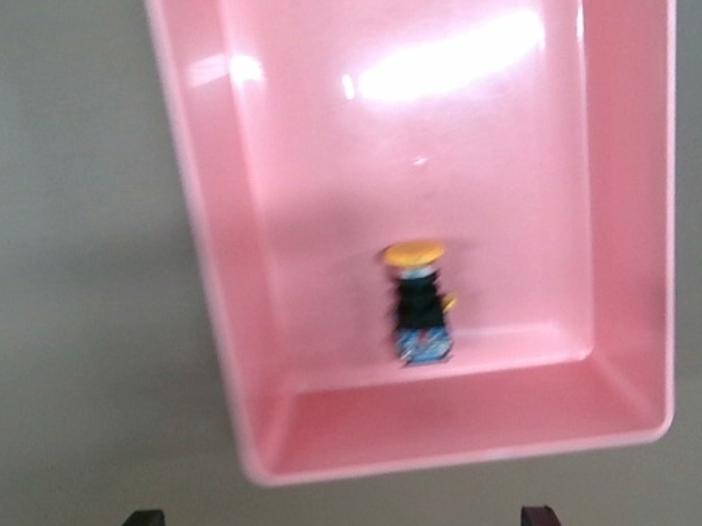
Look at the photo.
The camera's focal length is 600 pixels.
What's the distance from my viewpoint to the spot at pixel <211, 25>?
A) 57cm
B) 36cm
C) 88cm
D) 23cm
-> B
Camera-to-spot at pixel <524, 214> range?
A) 21cm
B) 40cm
-> B
What's the distance from my viewpoint to the spot at pixel <398, 61>?
A) 19cm
B) 38cm
-> B
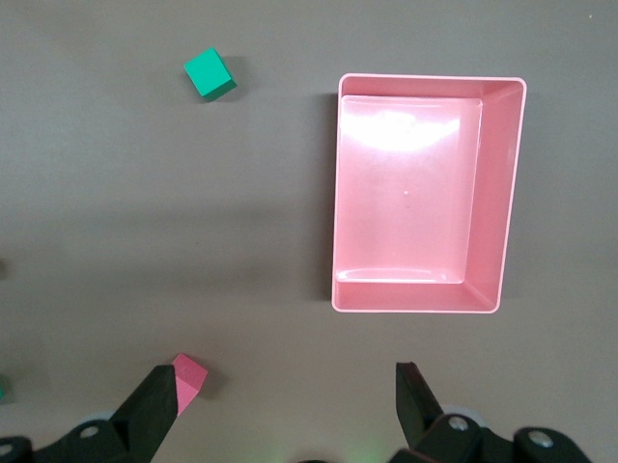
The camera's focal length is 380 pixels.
What's the distance from my viewpoint to the spot at pixel <240, 320>?
A) 138cm
B) 294cm
C) 64cm
D) 628cm
-> C
Camera-to-spot at pixel <356, 319> range?
A) 15cm
B) 64cm
C) 7cm
D) 31cm
-> B
What's the distance from my viewpoint to the spot at pixel <113, 70>?
A) 56cm
B) 104cm
-> A
